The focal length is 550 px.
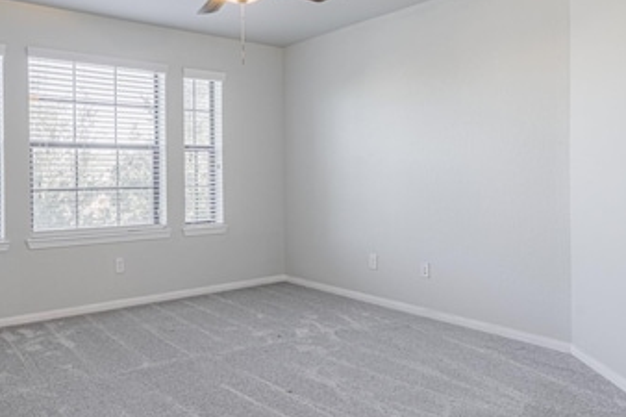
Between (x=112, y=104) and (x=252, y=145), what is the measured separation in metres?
1.60

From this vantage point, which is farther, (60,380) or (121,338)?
(121,338)

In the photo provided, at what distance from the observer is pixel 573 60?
383cm

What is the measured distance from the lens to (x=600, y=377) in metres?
3.53

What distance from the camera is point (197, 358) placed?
3.48m

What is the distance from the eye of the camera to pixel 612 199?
345 cm

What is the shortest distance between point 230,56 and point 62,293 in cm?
279

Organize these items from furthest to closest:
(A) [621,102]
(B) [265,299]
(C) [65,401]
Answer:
(B) [265,299] > (A) [621,102] > (C) [65,401]

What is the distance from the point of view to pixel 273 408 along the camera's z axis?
9.22ft

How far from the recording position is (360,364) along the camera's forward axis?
11.6 feet

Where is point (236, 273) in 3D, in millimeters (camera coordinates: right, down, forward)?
(-808, 654, 5583)

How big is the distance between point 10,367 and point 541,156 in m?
3.72

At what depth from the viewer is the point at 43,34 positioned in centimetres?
407

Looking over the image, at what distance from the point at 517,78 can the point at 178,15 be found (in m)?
2.68

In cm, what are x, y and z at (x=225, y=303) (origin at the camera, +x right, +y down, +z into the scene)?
(-82, 85, 494)

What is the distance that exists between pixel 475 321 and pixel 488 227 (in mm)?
718

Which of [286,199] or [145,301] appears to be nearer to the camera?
[145,301]

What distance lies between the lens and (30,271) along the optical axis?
4089 millimetres

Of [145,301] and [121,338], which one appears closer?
[121,338]

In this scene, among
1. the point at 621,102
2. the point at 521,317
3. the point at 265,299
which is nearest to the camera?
the point at 621,102

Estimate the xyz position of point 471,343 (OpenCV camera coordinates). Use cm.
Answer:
(103, 91, 404)

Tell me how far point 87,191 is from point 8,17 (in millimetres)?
1527

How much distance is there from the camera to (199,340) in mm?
3858
